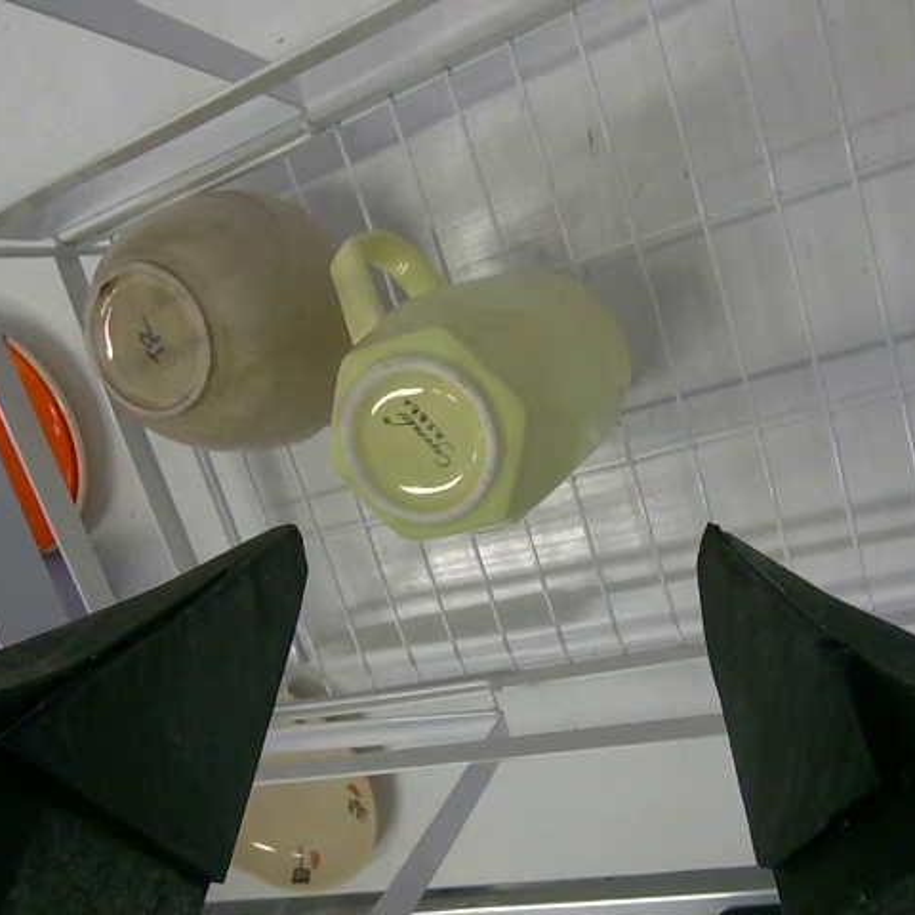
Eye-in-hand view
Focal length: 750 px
the dish rack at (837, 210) distance along gripper axis:
188 millimeters
the tan cup distance along gripper axis:
132 millimeters
the tan cup offset left or right of the fingertips:
110 millimeters to the left
required lateral move for the orange plate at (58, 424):
Left
the orange plate depth estimate:
428 millimeters
the dish rack offset from gripper (L/R):
131 millimeters to the right
